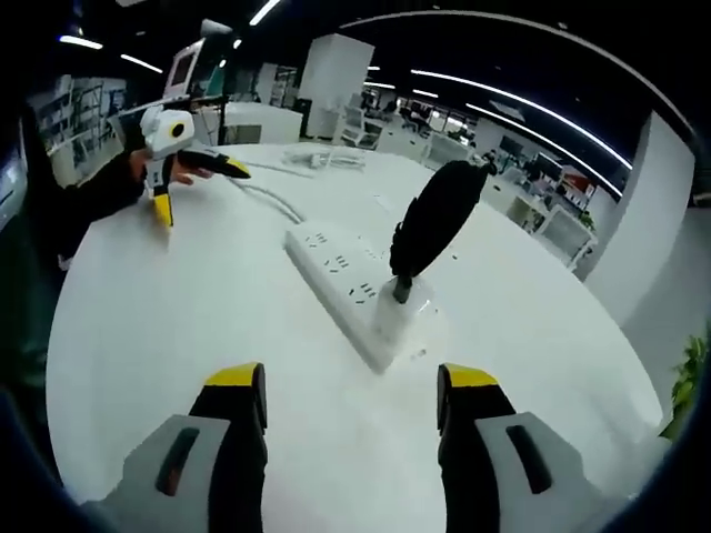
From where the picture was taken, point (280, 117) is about 1.8 meters away.
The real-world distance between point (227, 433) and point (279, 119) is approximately 2.4 meters.
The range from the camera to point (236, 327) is 0.2 meters.
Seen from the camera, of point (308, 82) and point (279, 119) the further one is point (308, 82).
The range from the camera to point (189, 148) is 0.3 meters.
